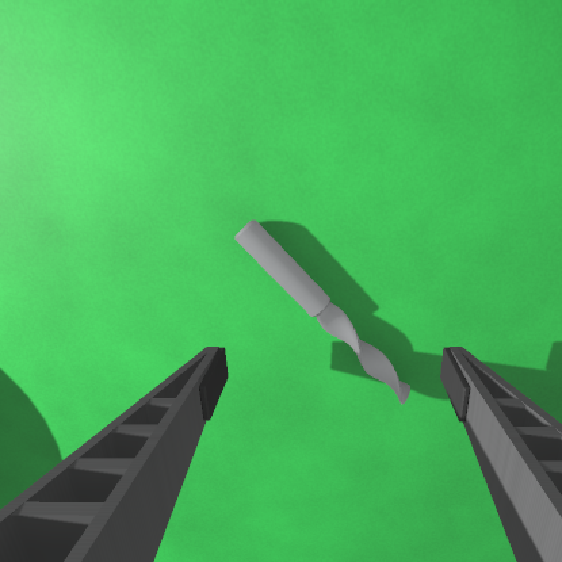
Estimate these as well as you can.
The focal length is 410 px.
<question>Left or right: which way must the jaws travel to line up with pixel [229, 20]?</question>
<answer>Left.</answer>
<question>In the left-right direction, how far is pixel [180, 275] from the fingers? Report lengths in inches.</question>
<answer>Left: 1.8in.</answer>
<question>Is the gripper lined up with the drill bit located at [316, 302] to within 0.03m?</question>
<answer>Yes.</answer>
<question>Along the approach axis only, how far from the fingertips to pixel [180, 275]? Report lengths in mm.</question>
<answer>About 16mm.</answer>
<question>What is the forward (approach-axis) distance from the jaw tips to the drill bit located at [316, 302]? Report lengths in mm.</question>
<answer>About 9mm.</answer>
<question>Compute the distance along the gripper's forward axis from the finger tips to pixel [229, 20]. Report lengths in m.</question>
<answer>About 0.018m.</answer>
